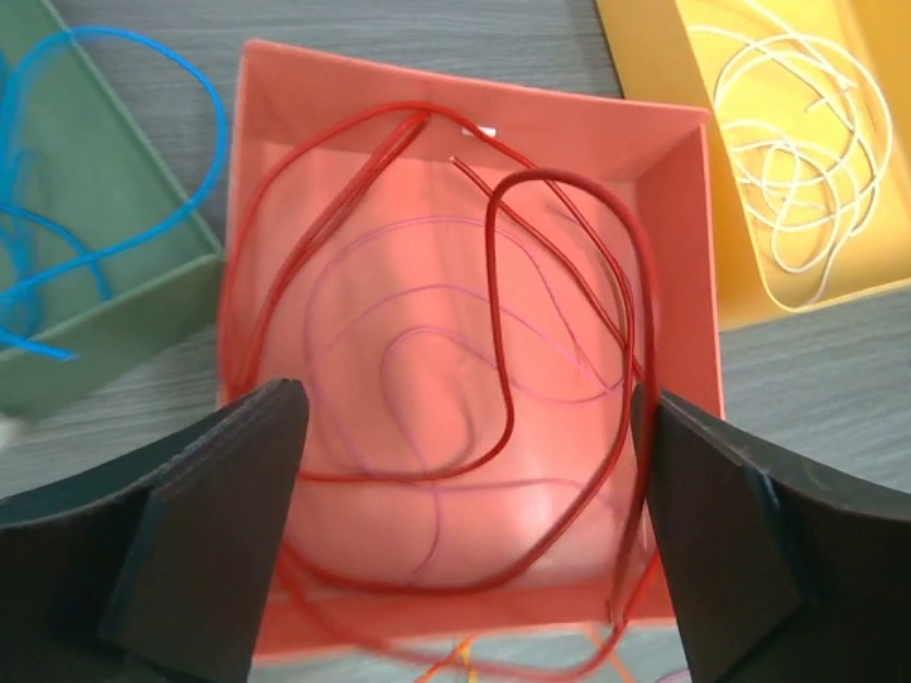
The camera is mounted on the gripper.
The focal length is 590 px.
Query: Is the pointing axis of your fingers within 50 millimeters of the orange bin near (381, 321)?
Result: No
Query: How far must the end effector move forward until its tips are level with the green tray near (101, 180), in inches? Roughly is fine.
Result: Approx. 5 inches
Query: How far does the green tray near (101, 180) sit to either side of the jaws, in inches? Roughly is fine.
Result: Left by 6 inches
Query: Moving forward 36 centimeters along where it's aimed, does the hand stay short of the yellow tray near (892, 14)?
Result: No
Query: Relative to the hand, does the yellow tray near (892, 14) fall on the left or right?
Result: Right
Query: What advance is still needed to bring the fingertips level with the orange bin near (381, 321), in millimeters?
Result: Approx. 85 millimeters
